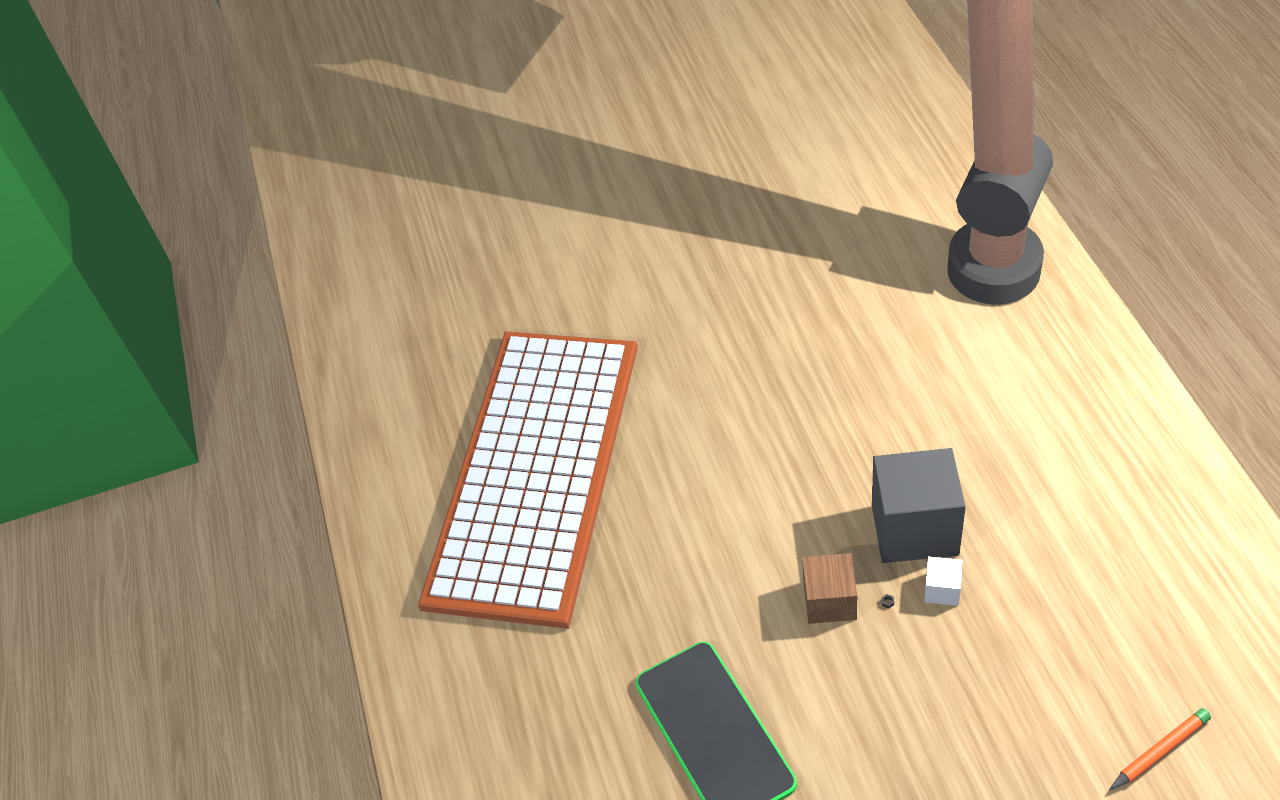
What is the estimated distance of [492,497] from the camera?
124.5cm

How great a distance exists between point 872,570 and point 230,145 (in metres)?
1.76

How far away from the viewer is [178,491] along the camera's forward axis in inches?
82.26

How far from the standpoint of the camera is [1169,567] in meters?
1.15

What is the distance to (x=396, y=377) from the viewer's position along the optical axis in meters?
1.36

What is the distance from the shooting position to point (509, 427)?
1.29 m

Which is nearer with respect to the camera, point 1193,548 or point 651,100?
point 1193,548

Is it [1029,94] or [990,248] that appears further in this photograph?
[990,248]

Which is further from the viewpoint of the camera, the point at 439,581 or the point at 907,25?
the point at 907,25

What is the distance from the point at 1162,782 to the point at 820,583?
0.29 metres

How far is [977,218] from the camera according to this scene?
126.3 centimetres

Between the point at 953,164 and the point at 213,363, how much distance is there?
1.28 m

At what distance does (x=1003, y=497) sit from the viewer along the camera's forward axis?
3.959 ft

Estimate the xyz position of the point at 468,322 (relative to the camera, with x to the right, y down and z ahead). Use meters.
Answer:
(-0.168, -0.076, 1.396)

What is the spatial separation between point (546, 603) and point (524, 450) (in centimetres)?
15.9

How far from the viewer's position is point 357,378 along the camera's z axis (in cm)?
136.8

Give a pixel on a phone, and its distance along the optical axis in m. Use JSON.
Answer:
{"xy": [714, 728], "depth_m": 1.100}

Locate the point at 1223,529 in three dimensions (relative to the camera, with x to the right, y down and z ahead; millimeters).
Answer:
(478, 106, 1165)
